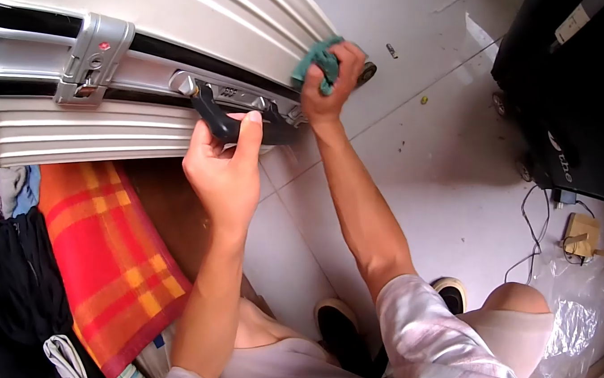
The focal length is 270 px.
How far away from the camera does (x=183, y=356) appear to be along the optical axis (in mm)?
276

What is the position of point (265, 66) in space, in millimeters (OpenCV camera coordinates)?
(-45, -154, 318)

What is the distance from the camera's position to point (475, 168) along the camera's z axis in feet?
1.695

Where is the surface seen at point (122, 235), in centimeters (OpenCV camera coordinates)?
(-36.5, 9.7, 46.6)

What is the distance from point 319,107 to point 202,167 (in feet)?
0.647

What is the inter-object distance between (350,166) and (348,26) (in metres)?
0.418

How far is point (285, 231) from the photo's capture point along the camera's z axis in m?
0.704

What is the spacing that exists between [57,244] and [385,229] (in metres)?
0.568

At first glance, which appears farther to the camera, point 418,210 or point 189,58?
point 418,210

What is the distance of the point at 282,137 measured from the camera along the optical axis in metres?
0.691

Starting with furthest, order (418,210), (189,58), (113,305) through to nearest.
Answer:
(418,210), (113,305), (189,58)

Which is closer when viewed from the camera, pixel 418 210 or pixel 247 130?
pixel 247 130

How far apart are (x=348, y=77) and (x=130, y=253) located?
50.7 cm

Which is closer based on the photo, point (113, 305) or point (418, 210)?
point (113, 305)

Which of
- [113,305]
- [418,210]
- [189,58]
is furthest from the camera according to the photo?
[418,210]

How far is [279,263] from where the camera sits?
718 mm

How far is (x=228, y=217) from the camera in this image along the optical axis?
252 mm

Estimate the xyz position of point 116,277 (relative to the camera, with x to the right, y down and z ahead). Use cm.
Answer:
(-34.9, 16.9, 41.2)

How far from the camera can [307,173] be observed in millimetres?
682

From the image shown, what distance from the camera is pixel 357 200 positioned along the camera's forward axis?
37.6cm

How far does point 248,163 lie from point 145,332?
402 mm

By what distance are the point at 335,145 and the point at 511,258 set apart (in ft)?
1.699

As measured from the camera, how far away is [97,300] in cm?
34.9
